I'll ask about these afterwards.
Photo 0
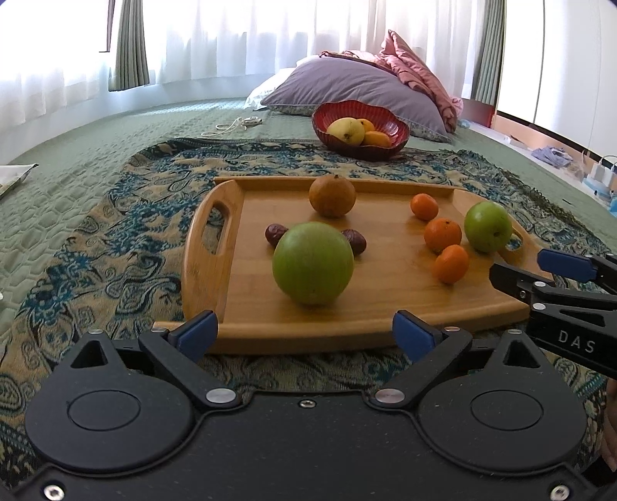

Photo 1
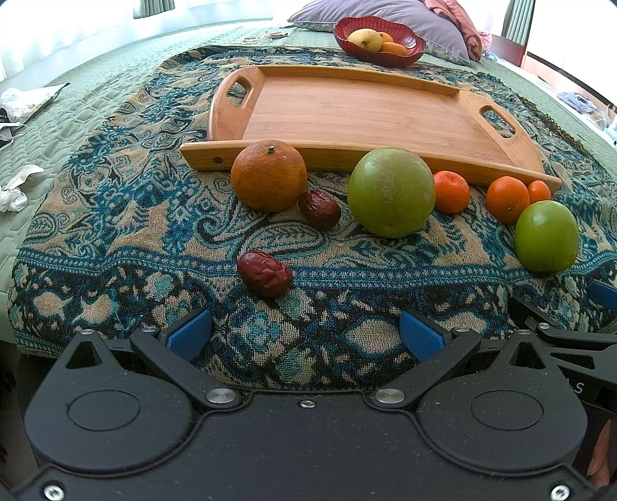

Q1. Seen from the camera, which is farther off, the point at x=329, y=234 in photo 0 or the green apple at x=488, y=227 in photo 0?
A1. Of the point at x=329, y=234 in photo 0 and the green apple at x=488, y=227 in photo 0, the camera is farther from the green apple at x=488, y=227 in photo 0.

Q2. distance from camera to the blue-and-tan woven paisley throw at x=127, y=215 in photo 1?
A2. Looking through the camera, the blue-and-tan woven paisley throw at x=127, y=215 in photo 1 is about 0.176 meters away.

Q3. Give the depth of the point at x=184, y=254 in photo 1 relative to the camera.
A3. The point at x=184, y=254 in photo 1 sits 0.166 meters from the camera.

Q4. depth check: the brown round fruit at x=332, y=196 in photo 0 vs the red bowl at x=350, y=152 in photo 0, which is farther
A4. Of the brown round fruit at x=332, y=196 in photo 0 and the red bowl at x=350, y=152 in photo 0, the one sitting further away is the red bowl.

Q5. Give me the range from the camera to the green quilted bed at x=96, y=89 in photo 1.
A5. The z-distance from the camera to the green quilted bed at x=96, y=89 in photo 1 is 0.445 meters.

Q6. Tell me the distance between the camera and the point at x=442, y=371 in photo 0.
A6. In camera coordinates, the point at x=442, y=371 in photo 0 has a depth of 0.067 meters.

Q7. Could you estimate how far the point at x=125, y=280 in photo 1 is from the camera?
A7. Looking through the camera, the point at x=125, y=280 in photo 1 is about 0.147 meters away.

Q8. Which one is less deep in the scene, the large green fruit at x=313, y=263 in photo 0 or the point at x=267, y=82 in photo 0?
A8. Comparing how far the large green fruit at x=313, y=263 in photo 0 and the point at x=267, y=82 in photo 0 are from the camera, the nearer is the large green fruit at x=313, y=263 in photo 0.

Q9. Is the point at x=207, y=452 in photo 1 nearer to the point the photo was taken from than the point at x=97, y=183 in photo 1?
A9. Yes.

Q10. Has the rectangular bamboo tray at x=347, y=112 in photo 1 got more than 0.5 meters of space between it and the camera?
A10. No.

